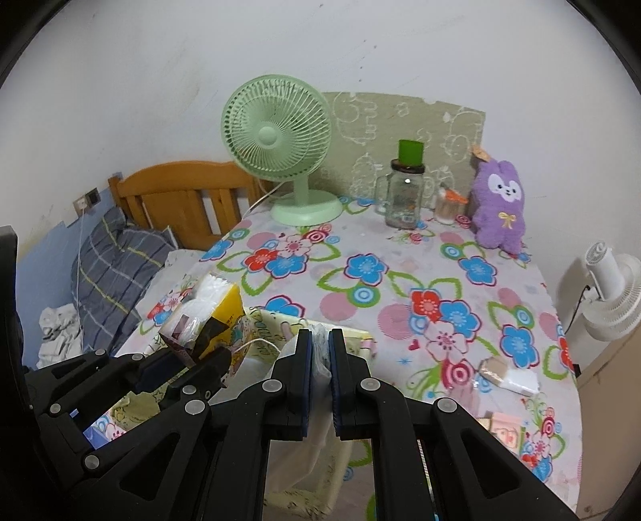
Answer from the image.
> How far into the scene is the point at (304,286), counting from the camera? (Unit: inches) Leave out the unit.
15.3
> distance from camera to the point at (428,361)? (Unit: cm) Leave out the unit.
27.1
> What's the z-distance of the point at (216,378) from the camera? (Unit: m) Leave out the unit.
0.120
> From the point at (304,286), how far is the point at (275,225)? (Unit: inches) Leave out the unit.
8.4
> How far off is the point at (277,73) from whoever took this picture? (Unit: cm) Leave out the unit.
46.7
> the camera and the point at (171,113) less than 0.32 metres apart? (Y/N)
N
